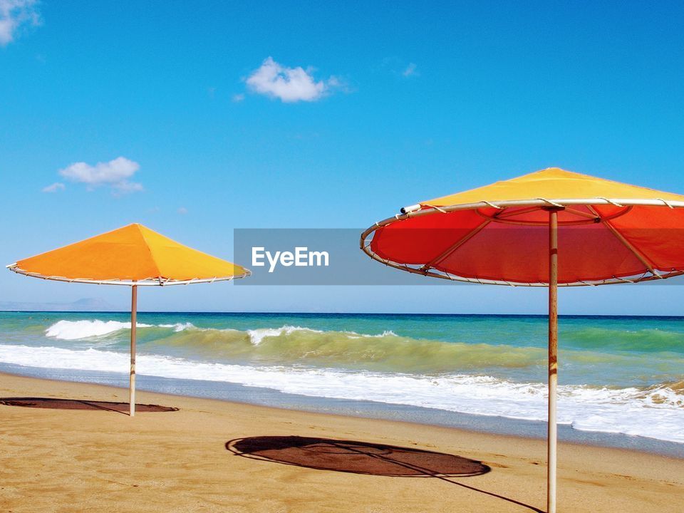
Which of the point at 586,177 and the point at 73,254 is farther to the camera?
the point at 73,254

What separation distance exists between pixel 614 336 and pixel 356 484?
2816cm

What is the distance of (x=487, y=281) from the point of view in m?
5.44

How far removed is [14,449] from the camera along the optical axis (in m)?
5.58

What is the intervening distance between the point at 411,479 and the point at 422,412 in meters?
5.09

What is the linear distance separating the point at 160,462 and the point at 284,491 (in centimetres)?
137

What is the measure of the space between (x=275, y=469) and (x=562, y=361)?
14637mm

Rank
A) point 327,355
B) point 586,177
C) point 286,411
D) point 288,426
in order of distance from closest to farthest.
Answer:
point 586,177, point 288,426, point 286,411, point 327,355

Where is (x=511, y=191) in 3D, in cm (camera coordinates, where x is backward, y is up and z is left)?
(-351, 36, -95)

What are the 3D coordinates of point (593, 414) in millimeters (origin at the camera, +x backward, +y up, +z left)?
(-9686, -2438, -3880)

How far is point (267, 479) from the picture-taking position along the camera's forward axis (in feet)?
15.8

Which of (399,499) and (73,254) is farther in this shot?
(73,254)

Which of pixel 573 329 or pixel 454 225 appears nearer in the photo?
pixel 454 225

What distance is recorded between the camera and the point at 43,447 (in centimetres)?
570

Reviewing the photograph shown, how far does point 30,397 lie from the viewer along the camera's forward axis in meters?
9.99

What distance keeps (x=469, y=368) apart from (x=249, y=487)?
44.3ft

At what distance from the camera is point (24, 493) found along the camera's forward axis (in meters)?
4.26

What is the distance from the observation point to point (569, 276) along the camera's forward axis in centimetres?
540

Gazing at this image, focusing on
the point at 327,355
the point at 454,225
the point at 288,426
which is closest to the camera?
the point at 454,225

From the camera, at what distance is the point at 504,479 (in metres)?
5.27

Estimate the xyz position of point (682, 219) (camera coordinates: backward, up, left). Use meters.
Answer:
(-4.27, 0.26, -2.33)

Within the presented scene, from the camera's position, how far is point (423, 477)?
17.0 ft

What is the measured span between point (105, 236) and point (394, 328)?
43695mm
